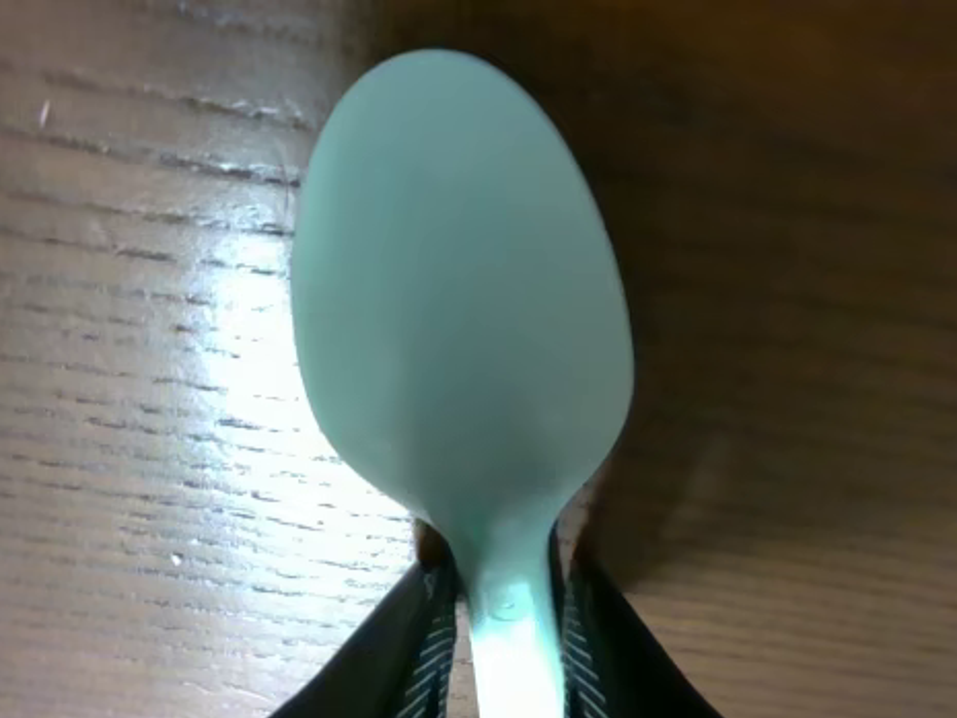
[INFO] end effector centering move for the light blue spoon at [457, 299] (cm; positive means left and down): [0.4, -4.8]
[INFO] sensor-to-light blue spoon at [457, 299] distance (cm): 7.1
